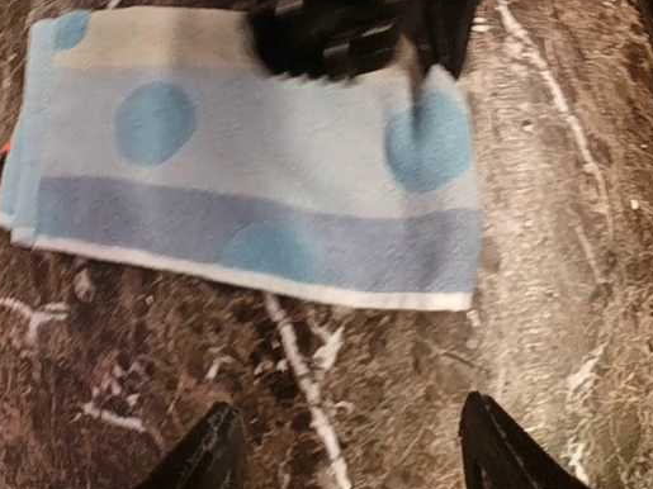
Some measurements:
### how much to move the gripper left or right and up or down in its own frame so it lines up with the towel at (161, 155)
Left 92 millimetres / up 23 millimetres

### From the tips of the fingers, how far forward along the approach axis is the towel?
125 millimetres

